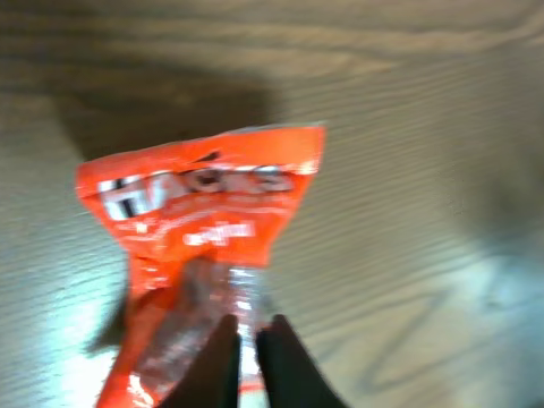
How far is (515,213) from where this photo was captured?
34.6 centimetres

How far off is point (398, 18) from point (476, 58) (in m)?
0.09

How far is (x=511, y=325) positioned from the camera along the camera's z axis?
14.26 inches

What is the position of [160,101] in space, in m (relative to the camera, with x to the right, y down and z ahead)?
(-0.060, -0.055, 0.194)

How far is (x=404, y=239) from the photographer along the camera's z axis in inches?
11.25

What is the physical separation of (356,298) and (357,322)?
1.9 cm

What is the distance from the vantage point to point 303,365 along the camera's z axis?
0.07 meters

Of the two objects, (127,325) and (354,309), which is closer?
(127,325)

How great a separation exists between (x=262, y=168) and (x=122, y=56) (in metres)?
0.09

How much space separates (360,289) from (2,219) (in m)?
0.23

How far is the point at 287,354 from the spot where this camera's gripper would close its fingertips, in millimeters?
27

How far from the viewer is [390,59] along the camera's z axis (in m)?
0.26

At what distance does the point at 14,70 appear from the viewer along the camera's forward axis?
0.16 metres

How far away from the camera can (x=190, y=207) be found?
6.84 inches

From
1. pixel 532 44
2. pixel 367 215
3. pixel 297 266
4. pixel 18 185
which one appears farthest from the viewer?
pixel 532 44

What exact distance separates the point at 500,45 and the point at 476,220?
5.70 inches

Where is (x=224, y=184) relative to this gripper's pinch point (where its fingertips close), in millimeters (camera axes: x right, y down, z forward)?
(-15, -43, 79)

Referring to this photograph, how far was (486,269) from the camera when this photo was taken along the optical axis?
33.6cm

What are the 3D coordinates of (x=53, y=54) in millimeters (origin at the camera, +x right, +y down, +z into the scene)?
(-105, -72, 169)

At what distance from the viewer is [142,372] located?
0.18 meters

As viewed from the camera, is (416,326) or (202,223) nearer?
(202,223)

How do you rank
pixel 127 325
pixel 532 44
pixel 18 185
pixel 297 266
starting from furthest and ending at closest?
1. pixel 532 44
2. pixel 297 266
3. pixel 127 325
4. pixel 18 185

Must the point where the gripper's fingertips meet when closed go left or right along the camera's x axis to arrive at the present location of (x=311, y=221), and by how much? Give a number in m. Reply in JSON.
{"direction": "right", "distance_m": 0.033}

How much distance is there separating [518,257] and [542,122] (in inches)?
4.94

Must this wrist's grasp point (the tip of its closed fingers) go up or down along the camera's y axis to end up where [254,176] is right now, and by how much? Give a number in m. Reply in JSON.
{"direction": "up", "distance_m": 0.047}

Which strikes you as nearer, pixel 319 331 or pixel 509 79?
pixel 319 331

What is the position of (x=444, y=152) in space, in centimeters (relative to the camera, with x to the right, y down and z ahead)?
(13.4, -4.0, 29.5)
